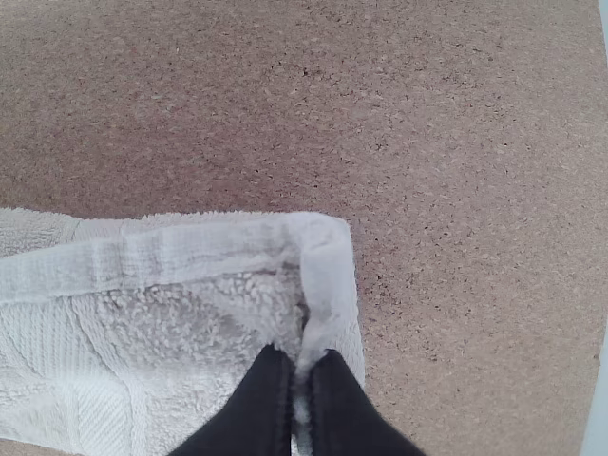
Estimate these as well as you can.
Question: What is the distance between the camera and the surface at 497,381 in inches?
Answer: about 7.1 inches

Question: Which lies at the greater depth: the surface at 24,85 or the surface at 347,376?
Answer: the surface at 24,85

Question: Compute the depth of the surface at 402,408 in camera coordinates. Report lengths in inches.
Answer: about 7.0 inches

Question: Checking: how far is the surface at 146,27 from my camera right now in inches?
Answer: about 6.6 inches

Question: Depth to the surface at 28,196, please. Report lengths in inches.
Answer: about 6.6 inches

